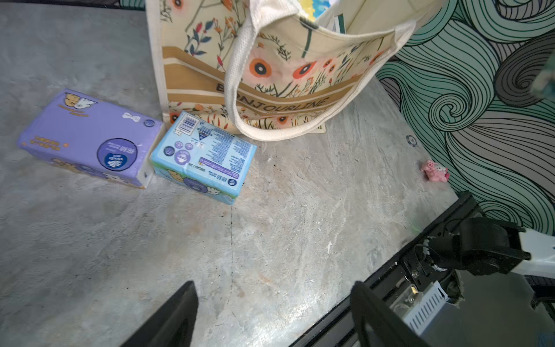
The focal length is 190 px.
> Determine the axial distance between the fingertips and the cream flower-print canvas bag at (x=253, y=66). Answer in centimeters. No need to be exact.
21 cm.
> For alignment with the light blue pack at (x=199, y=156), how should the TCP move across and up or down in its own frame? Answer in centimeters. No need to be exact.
Left by 12 cm; down by 2 cm.
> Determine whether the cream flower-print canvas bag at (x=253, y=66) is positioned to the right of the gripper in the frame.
No.
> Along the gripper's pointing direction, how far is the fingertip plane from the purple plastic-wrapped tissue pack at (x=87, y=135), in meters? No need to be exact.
0.20 m.
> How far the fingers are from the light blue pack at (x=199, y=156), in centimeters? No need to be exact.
25 cm.
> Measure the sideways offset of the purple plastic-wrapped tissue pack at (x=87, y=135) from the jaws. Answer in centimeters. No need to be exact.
Left by 25 cm.
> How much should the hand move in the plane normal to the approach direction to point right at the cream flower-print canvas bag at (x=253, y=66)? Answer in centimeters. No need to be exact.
Left by 3 cm; up by 9 cm.
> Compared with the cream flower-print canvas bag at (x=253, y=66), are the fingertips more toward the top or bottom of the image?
Bottom.
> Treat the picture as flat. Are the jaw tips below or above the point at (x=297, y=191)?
Below.
